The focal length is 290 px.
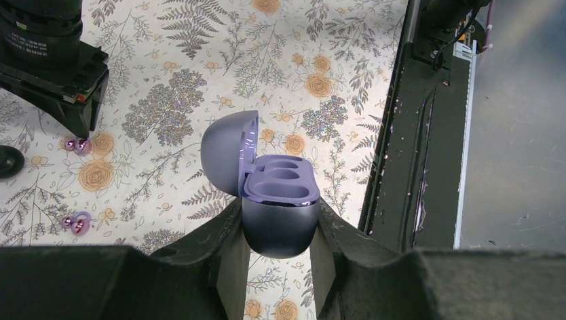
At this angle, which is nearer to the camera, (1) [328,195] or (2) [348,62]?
(1) [328,195]

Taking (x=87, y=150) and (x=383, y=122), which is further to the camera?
(x=383, y=122)

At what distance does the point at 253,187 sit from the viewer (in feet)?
0.349

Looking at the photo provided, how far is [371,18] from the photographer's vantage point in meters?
0.509

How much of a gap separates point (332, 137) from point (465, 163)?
21.1 cm

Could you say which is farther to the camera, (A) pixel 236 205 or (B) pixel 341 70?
(B) pixel 341 70

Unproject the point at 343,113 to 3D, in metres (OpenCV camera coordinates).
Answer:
(0.091, -0.070, 0.439)

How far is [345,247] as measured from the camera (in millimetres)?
79

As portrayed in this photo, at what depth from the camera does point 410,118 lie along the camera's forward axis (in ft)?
1.485

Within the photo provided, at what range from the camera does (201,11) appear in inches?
18.01

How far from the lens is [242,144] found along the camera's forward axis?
11.8 centimetres

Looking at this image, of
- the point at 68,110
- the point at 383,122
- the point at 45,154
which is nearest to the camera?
the point at 68,110

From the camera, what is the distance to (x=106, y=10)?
0.432m

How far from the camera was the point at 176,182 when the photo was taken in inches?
14.51

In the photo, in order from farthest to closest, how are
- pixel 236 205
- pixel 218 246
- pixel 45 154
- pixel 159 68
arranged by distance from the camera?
pixel 159 68 → pixel 45 154 → pixel 236 205 → pixel 218 246

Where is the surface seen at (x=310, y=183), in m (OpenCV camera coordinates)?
(0.010, 0.009, 0.111)

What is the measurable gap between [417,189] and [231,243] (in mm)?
386

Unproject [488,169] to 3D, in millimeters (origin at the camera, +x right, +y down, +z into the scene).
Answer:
(317, 14, 445)

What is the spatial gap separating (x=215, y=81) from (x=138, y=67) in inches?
4.24

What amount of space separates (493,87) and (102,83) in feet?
1.948

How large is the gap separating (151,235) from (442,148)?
426 millimetres

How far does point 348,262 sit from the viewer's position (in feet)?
0.202

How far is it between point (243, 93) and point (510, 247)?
1.449ft
